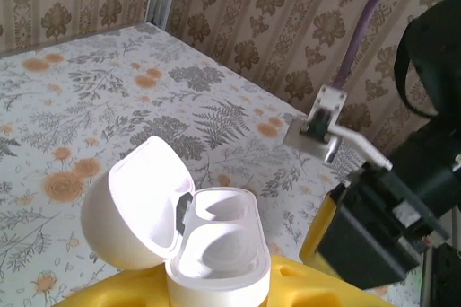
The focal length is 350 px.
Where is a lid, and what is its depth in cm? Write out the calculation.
Pixel: (129, 206)
Edge pixels: (110, 170), (175, 254)
Span in the image = √((175 − 110)² + (254 − 170)²) = 106 px
True span ≈ 2.1 cm
Depth = focal length × true span / span in the image = 350 × 2.1 / 106 = 6.9 cm
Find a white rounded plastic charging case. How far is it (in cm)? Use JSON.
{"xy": [217, 262], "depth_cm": 7.1}
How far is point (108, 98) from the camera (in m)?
0.567
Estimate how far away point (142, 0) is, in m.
0.835
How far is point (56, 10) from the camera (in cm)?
64.8
